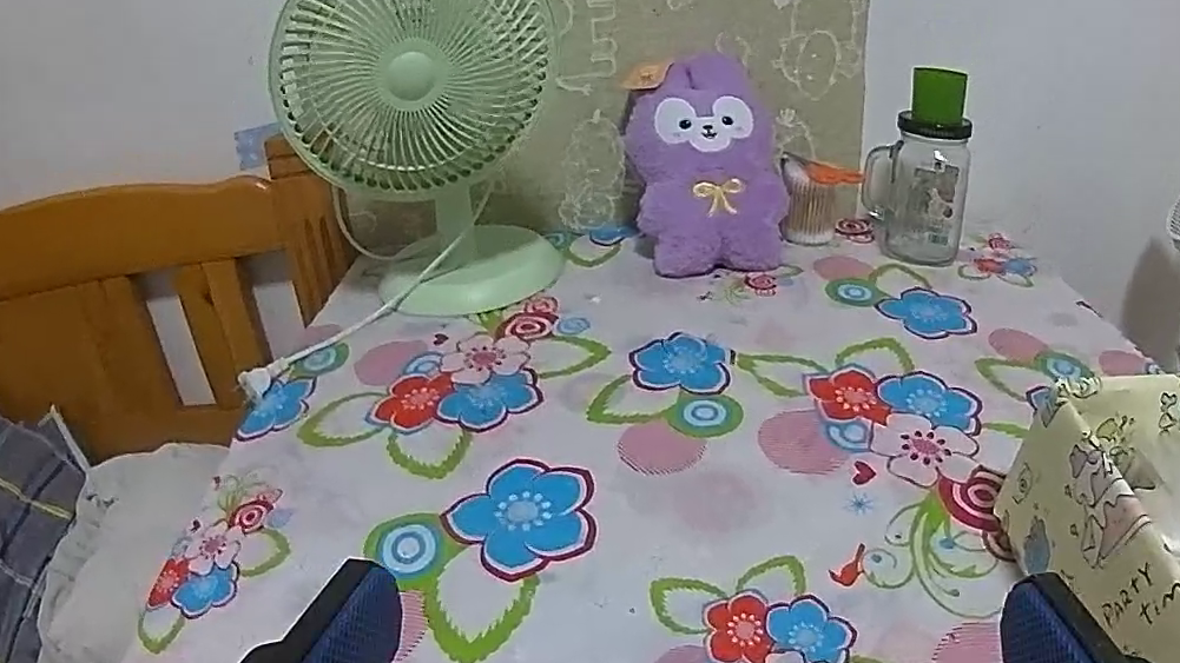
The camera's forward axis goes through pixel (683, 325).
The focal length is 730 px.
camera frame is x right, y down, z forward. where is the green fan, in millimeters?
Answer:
-197, -210, 441
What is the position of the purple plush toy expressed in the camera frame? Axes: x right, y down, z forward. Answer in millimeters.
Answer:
2, -199, 636
